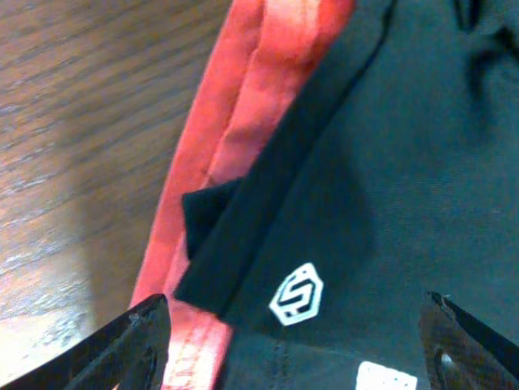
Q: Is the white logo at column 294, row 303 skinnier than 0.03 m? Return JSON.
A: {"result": true}
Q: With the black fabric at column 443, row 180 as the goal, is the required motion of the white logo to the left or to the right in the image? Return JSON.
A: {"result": "right"}
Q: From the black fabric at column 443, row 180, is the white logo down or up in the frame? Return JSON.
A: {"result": "down"}
